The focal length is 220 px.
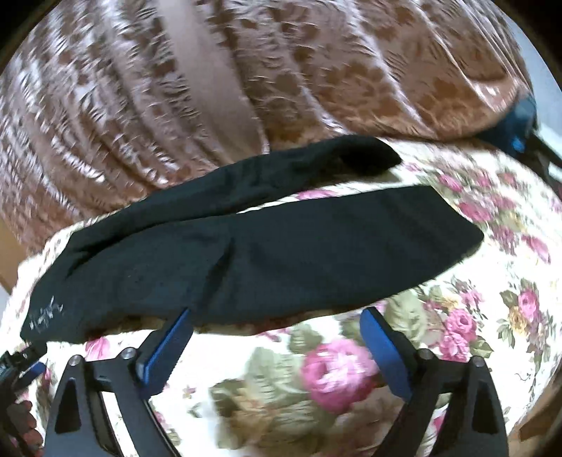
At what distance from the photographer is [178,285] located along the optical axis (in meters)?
0.200

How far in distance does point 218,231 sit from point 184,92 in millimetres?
395

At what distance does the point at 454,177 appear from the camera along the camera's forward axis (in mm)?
292

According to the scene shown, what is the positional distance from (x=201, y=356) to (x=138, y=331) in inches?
3.33

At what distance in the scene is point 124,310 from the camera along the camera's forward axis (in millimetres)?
188

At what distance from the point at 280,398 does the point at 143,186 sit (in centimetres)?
59.8

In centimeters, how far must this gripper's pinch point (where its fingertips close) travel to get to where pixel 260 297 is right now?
5.5

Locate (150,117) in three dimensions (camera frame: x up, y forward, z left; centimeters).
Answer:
(28.3, 35.9, 27.9)

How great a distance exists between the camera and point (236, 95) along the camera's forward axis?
34.7cm

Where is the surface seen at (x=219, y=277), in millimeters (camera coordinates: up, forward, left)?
(-31, 199, 54)

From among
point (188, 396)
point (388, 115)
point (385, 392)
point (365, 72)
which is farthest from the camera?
point (388, 115)

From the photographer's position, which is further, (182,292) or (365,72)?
(365,72)

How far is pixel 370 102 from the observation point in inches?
15.53

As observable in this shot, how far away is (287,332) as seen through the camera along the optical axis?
0.167 m

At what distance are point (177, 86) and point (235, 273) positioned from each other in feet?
1.575

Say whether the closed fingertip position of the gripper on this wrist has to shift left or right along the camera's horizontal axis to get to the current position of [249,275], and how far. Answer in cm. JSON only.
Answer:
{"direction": "left", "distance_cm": 2.7}

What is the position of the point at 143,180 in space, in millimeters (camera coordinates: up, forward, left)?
(177, 493, 363)

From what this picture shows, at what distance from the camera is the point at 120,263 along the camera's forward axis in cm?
26.4

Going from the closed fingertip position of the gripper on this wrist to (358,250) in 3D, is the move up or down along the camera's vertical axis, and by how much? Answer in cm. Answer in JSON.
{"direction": "up", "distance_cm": 3.1}

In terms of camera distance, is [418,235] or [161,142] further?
[161,142]

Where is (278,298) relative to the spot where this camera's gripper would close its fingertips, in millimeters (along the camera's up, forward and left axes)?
(-9, 51, 0)

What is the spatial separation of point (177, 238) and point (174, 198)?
0.100 meters

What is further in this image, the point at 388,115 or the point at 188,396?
the point at 388,115

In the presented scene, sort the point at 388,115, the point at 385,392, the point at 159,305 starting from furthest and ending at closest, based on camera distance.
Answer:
the point at 388,115 > the point at 159,305 > the point at 385,392

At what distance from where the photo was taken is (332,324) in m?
0.163

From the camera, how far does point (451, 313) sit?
0.453ft

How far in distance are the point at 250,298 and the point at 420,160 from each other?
425mm
